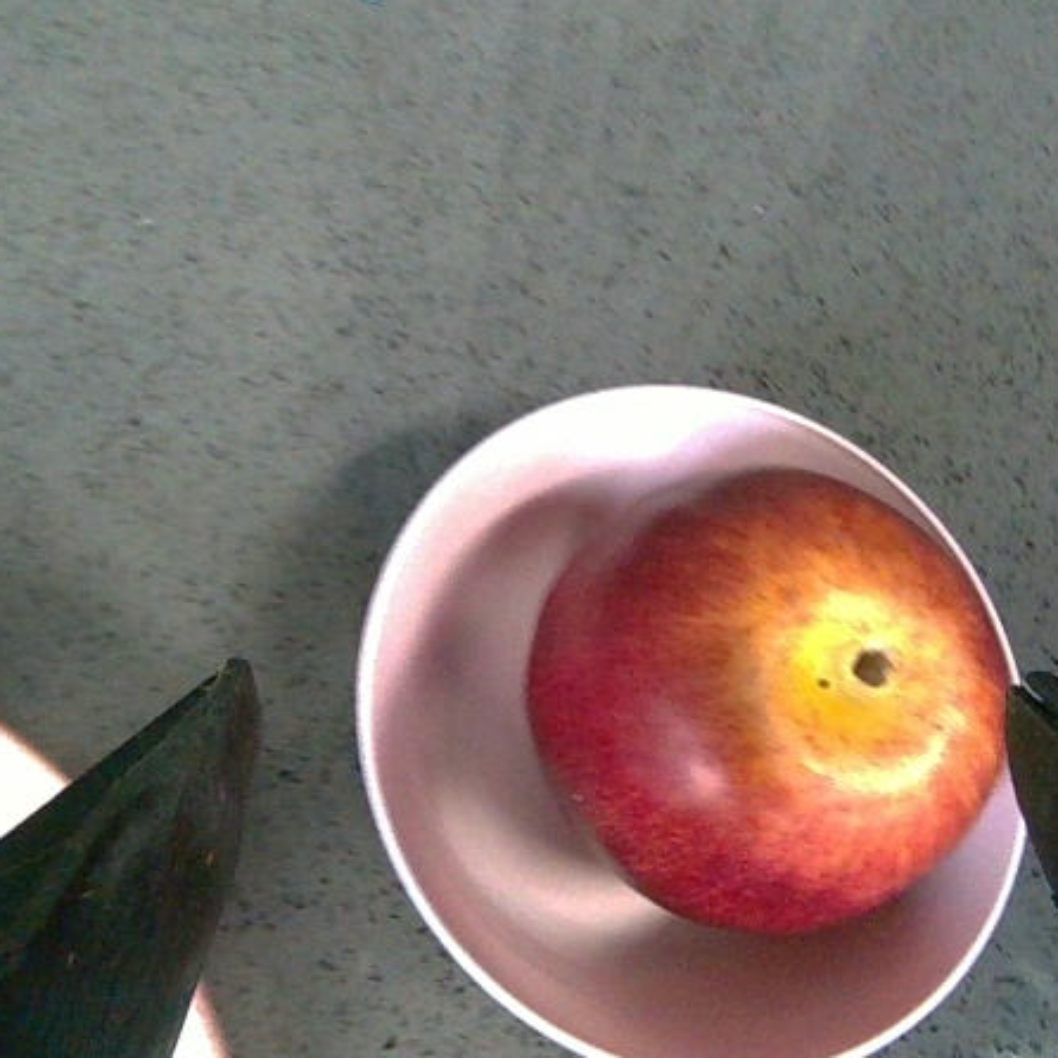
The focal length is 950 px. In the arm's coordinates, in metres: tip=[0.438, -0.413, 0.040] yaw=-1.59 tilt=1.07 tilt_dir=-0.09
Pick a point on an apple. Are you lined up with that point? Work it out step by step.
Apple: at (767, 667)
Spot straight below the gripper: (510, 860)
Error right in the image ~ 0.028 m
Error up in the image ~ 0.017 m
Image right, in the arm's axes = (cos(yaw), sin(yaw)) = (cos(-1.59), sin(-1.59)) = (-0.019, -1.000)
Image up, in the arm's axes = (-sin(yaw), cos(yaw)) = (1.000, -0.019)
Move = error right * image right + error up * image up = 0.028 * (-0.019, -1.000) + 0.017 * (1.000, -0.019) = (0.016, -0.028) m
Goal = tip + move = (0.438, -0.413) + (0.016, -0.028) = (0.454, -0.441) m
Distance to move = sqrt(0.016**2 + (-0.028)**2) = 0.032 m
Lined up (within 0.02 m)? 0.032 >= 0.02, so no
